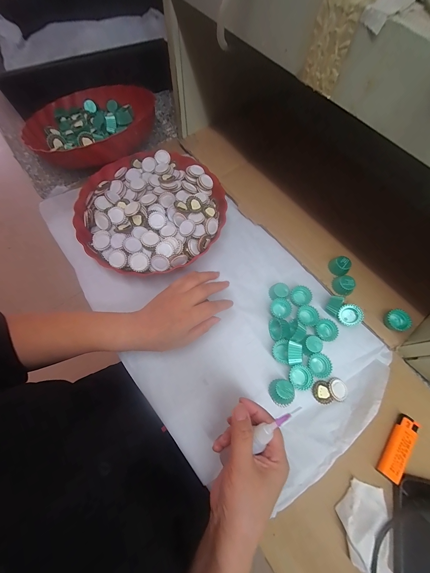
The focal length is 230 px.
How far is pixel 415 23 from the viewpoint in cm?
16.3

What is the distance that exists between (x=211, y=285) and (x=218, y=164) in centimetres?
29.2

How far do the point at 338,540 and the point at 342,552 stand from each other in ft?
0.03

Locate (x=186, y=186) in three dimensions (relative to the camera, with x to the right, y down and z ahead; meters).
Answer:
(-0.048, -0.172, 0.394)

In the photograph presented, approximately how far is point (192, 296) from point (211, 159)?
0.32 meters

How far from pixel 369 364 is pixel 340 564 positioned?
0.23 metres

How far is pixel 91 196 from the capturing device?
1.263ft

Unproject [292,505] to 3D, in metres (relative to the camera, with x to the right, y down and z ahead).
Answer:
(0.094, 0.267, 0.279)

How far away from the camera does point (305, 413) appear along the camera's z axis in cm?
30.7

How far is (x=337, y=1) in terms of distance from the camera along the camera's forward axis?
0.591 feet

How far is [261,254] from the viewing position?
0.39 meters

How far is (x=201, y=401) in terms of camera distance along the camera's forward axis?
0.31m

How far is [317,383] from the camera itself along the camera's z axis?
320 millimetres

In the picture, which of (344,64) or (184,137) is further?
(184,137)

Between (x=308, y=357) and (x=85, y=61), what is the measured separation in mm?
708

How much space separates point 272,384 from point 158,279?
0.772 ft

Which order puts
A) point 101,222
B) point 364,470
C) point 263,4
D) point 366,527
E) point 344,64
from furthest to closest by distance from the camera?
1. point 101,222
2. point 364,470
3. point 366,527
4. point 263,4
5. point 344,64

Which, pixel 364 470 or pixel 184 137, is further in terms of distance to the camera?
pixel 184 137

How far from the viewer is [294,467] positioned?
280 mm

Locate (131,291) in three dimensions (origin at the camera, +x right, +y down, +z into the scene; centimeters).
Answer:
(-14.0, 0.9, 38.4)

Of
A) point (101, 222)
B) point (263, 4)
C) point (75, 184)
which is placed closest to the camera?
point (263, 4)

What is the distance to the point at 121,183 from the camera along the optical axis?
404 millimetres

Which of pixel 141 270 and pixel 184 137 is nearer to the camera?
pixel 141 270
